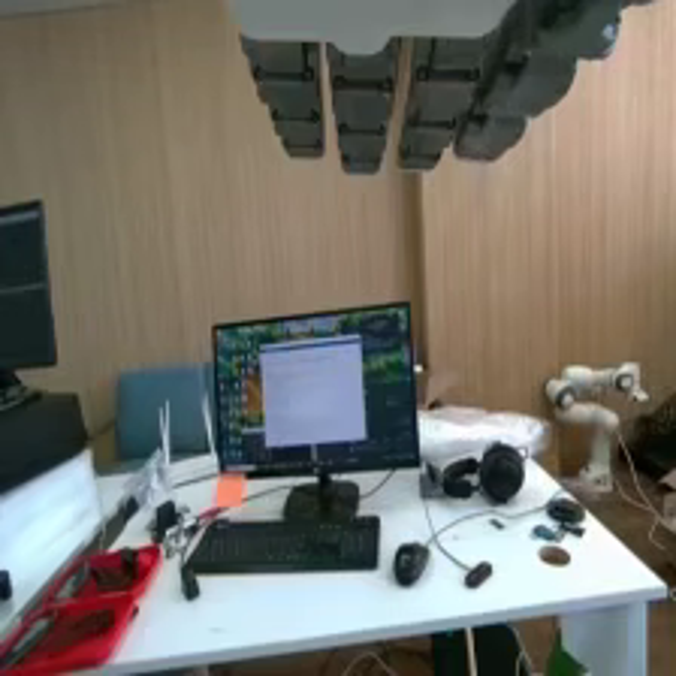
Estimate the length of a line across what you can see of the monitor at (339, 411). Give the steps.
True size ≈ 54.4 cm
Endpoints: (217, 421), (416, 405)
Size in pixels = √((416 - 217)² + (421 - 405)²) = 200 px
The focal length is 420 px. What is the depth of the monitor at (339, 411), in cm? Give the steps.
Distance = focal length · true size / size in pixels = 420 · 54.4 / 200 = 114.2 cm
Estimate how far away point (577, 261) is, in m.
2.756
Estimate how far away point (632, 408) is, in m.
2.883
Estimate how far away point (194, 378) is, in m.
2.576
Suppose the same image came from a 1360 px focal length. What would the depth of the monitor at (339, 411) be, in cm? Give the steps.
Distance = focal length · true size / size in pixels = 1360 · 54.4 / 200 = 369.9 cm
